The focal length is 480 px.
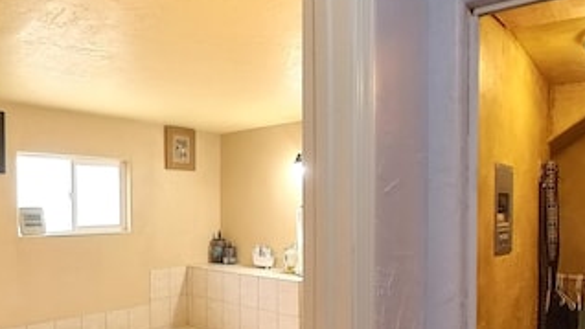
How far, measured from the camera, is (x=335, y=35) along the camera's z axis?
2.98 feet

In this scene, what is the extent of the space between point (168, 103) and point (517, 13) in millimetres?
2287

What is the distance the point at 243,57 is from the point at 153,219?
6.73ft

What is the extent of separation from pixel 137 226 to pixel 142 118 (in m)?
0.86

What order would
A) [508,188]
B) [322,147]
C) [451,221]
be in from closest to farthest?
1. [322,147]
2. [451,221]
3. [508,188]

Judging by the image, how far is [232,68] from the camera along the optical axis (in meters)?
2.50

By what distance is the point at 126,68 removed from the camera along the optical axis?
96.8 inches

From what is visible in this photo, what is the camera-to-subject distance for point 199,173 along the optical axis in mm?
4269

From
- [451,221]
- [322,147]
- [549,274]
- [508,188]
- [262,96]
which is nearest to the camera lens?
[322,147]

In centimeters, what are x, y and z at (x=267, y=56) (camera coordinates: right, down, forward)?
(-12, -50, 230)

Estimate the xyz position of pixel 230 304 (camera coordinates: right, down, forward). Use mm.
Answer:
(-498, 1125, 3707)

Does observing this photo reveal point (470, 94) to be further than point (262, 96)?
No

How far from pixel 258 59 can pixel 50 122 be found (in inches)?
71.8

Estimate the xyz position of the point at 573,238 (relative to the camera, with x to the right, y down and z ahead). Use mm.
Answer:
(1674, 451, 2868)

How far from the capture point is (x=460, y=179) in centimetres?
108

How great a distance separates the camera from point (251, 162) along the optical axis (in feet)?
13.8

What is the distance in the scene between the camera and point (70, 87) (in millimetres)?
2787

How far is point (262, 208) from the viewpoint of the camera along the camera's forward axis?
4.09m

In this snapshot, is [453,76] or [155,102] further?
[155,102]

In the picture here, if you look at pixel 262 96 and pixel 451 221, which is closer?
pixel 451 221

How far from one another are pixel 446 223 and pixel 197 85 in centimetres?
203

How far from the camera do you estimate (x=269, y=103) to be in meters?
3.31

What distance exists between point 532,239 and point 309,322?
1511 millimetres
